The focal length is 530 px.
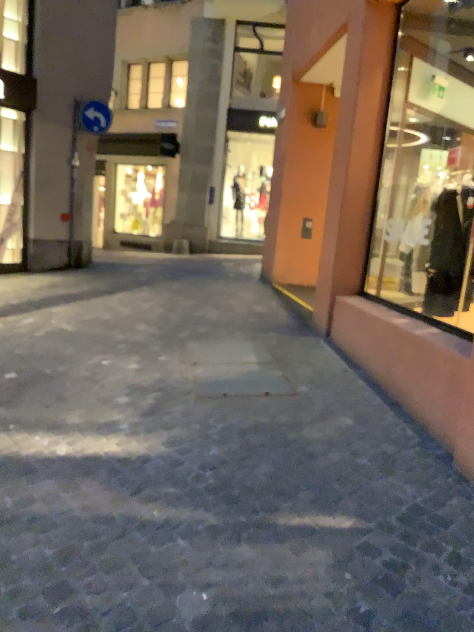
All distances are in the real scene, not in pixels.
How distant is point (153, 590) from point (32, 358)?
290 cm

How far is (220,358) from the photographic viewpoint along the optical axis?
4.40 meters

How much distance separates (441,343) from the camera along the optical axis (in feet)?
10.8

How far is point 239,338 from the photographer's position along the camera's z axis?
16.2 ft

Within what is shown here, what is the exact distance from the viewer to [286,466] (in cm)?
270

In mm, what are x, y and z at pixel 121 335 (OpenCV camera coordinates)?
(-1075, 249, 4961)

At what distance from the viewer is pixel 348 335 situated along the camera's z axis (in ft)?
15.0

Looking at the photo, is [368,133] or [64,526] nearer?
[64,526]

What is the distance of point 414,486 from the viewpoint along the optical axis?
2561 mm

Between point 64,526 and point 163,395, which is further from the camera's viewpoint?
point 163,395

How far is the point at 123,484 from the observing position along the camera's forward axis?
2.48 m

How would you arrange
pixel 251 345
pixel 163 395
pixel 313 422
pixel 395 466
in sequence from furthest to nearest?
pixel 251 345, pixel 163 395, pixel 313 422, pixel 395 466

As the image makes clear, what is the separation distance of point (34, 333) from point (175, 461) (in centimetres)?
283

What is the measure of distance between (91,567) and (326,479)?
3.88 ft

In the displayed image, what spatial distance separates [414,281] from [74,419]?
2846 mm

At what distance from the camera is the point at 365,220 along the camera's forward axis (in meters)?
4.97

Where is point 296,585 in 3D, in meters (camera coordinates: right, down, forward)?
(0.21, 0.97, 1.86)

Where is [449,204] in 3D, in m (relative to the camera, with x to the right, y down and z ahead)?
(1.70, -0.83, 4.23)

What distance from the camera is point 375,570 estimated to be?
6.46ft

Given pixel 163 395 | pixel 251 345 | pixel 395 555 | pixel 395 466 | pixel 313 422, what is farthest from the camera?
pixel 251 345

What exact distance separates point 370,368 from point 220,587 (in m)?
2.53

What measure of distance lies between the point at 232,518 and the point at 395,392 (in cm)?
177
